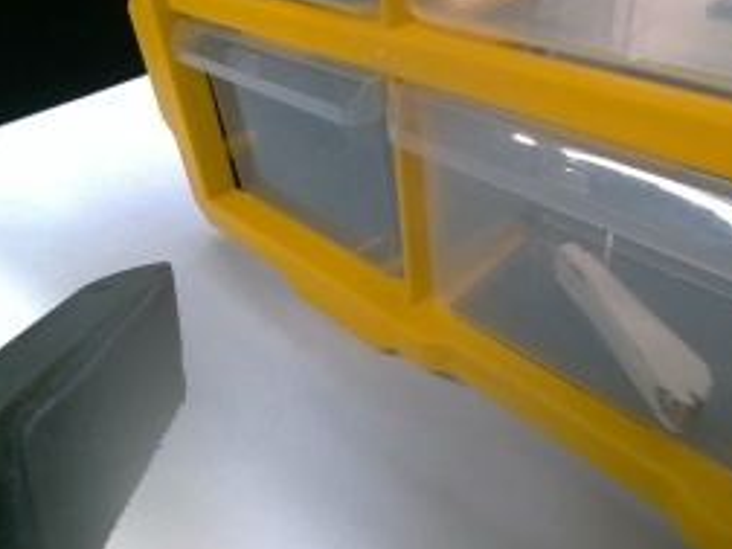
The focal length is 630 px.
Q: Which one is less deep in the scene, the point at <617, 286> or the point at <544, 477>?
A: The point at <617, 286>
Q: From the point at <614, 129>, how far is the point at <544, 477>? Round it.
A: About 11 cm
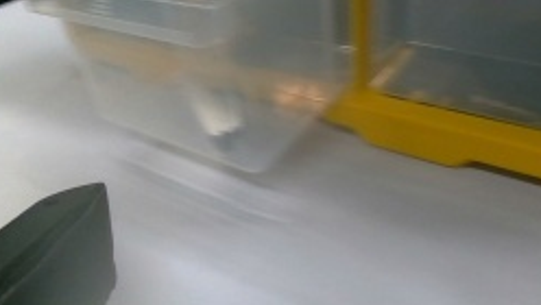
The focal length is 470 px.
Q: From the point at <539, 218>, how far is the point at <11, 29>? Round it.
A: About 50 cm
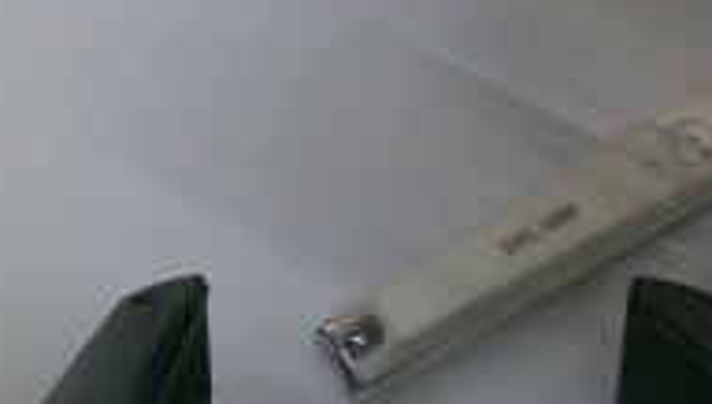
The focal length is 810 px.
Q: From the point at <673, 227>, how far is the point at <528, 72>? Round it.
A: About 3 cm
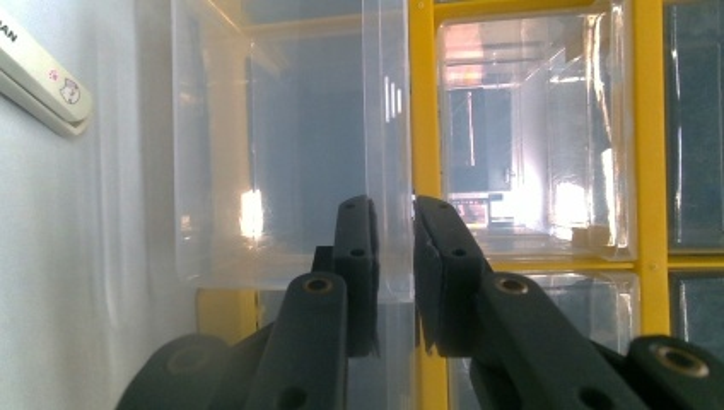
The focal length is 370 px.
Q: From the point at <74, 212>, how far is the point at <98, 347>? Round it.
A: About 5 cm
